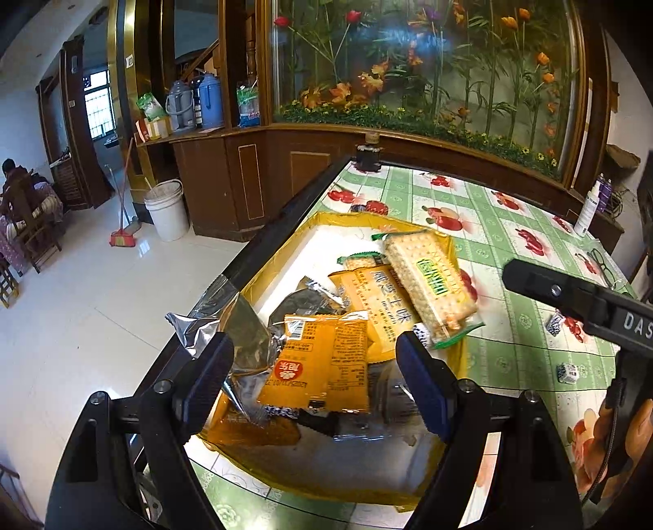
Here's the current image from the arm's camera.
Judging by eye, the spot at pixel (403,292) is 21.6 centimetres from the camera.
The estimated distance from the spot at pixel (128,261) to the spot at pixel (375,394) is 196.0 centimetres.
Judging by eye, the spot at pixel (330,161) is 125.8 centimetres from the camera.
Of the spot at pixel (370,348) and the spot at pixel (375,394), the shallower in depth is the spot at pixel (375,394).
The image puts the spot at pixel (128,261) at a depth of 149.7 centimetres.
The camera depth at the spot at pixel (120,270) is 141.4 centimetres.
